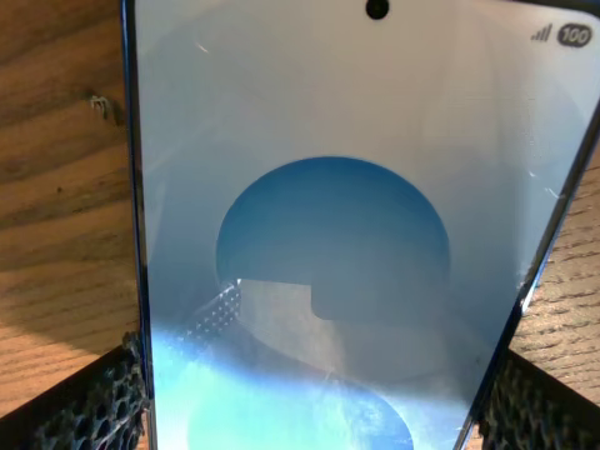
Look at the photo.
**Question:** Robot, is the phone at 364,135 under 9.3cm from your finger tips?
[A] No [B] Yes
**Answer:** B

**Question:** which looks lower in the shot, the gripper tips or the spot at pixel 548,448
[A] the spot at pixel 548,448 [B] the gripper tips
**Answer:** A

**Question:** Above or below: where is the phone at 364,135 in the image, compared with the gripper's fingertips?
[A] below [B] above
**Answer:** B

